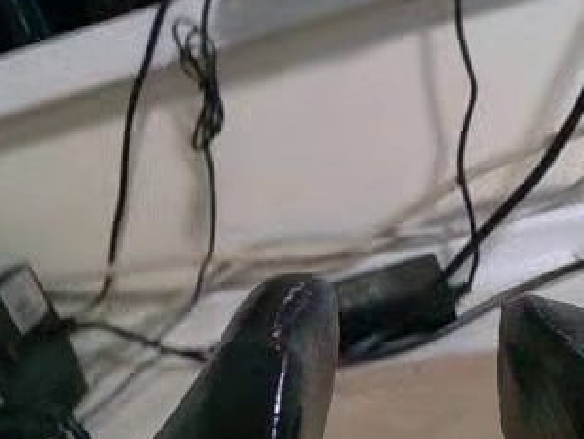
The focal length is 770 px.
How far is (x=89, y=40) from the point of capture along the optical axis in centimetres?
50.2

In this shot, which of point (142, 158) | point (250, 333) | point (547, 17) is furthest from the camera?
point (142, 158)

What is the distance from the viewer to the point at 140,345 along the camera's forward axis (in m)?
0.570

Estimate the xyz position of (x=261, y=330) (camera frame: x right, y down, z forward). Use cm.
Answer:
(-0.3, 1.2, 8.2)

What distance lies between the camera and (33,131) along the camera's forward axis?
559mm

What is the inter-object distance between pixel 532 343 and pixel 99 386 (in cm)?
52.4

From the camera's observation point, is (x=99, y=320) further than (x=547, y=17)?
Yes

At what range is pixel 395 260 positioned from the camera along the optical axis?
0.524 meters

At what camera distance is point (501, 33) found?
1.552 feet

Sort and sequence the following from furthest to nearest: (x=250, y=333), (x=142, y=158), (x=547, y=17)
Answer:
(x=142, y=158) > (x=547, y=17) > (x=250, y=333)

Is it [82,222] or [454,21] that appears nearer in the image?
[454,21]

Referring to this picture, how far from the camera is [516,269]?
50.9cm

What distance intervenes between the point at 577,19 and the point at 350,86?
147 mm

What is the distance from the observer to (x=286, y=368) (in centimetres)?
7.5

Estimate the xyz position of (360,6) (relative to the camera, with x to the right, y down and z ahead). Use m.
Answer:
(0.042, -0.128, 0.466)

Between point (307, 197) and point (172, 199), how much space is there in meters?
0.096

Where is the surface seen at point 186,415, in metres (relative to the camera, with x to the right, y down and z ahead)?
(-0.010, 0.018, 0.071)

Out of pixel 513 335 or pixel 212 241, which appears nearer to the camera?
pixel 513 335

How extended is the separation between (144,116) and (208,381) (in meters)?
0.477

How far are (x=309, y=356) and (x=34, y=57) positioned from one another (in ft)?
1.573

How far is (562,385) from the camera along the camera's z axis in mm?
73

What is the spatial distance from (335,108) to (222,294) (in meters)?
0.162

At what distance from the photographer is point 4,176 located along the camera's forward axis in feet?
1.883
